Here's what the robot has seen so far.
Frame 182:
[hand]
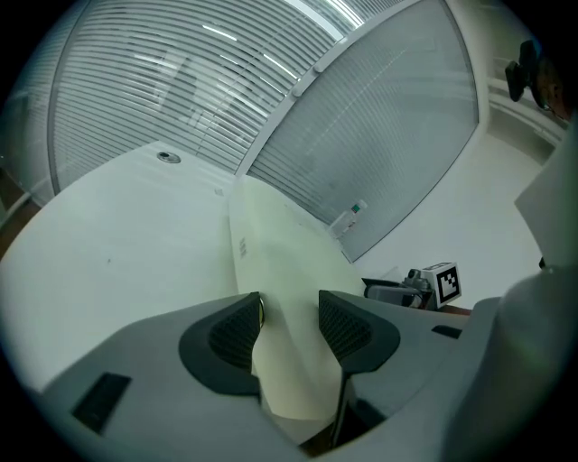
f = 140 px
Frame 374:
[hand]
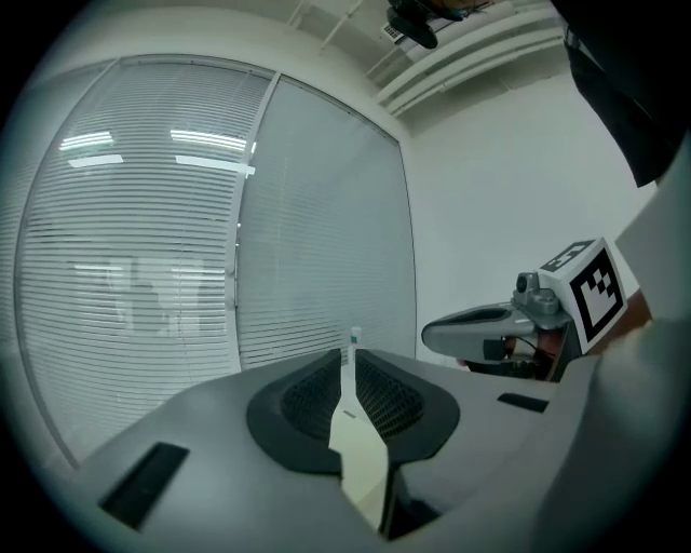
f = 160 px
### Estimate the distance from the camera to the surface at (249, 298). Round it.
20 inches

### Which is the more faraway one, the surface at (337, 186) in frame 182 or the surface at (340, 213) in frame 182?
The surface at (340, 213) in frame 182

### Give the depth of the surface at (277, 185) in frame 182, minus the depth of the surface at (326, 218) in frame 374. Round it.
-8 inches

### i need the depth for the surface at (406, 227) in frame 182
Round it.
34 inches

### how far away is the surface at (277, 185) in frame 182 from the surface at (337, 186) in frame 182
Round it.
11 inches

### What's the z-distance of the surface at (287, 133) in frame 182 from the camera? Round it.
16 inches

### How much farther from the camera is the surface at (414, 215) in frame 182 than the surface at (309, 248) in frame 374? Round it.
7 inches

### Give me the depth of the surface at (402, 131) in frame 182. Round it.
17 inches

